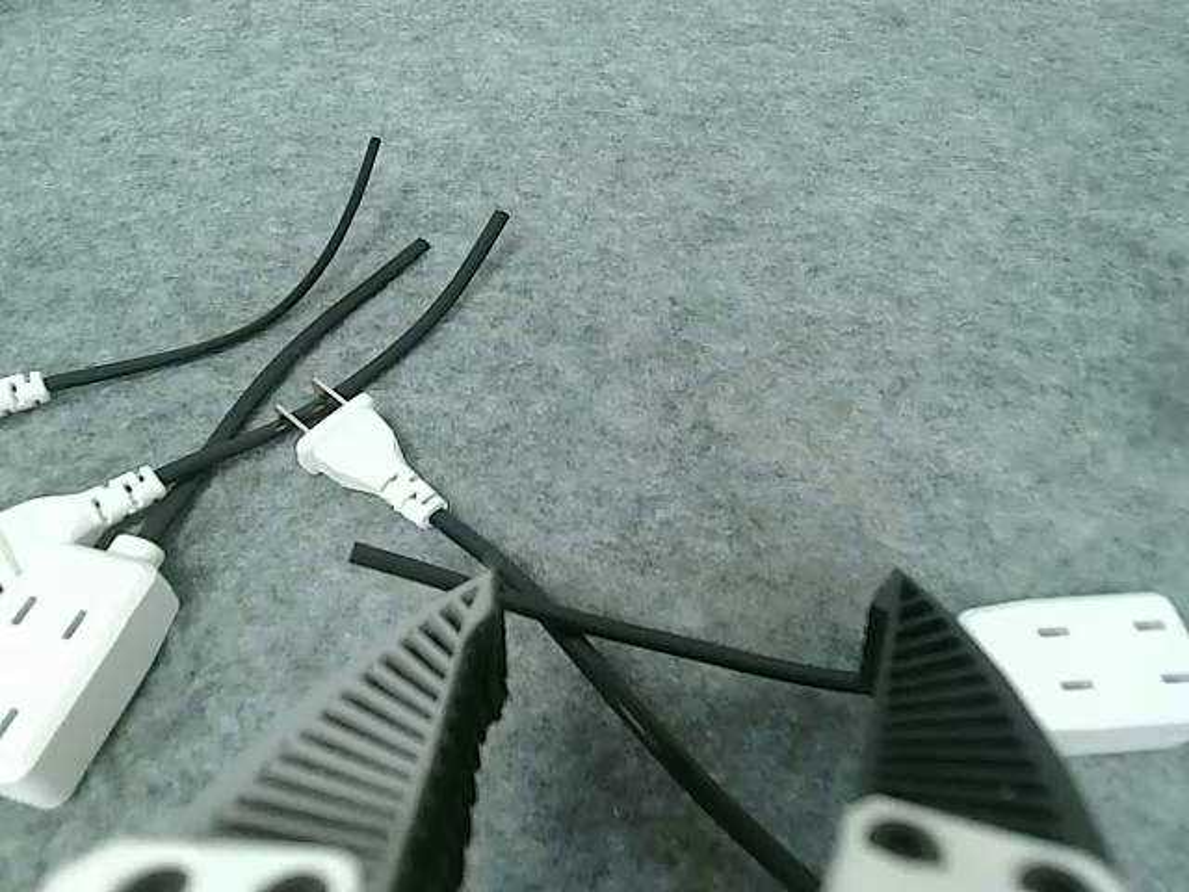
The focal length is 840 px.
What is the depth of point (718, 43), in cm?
36.0
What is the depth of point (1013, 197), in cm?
30.0
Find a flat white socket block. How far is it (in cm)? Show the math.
Location: (1087, 671)
Endpoints: (1072, 596), (1081, 756)
Size in pixels = sqrt((1081 - 1072)^2 + (756 - 596)^2) = 160 px
True size: about 3.3 cm
Depth = focal length * true size / size in pixels = 840 * 3.3 / 160 = 17.3 cm
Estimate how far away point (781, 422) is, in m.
0.235
